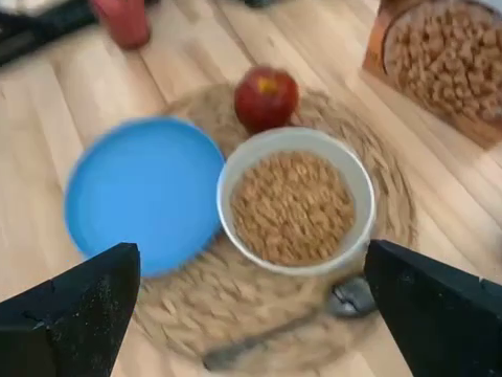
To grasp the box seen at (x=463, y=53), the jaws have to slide right.
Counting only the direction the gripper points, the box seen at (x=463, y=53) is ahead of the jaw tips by 289 millimetres.
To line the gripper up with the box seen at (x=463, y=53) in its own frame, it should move 240 millimetres right and 65 millimetres up.
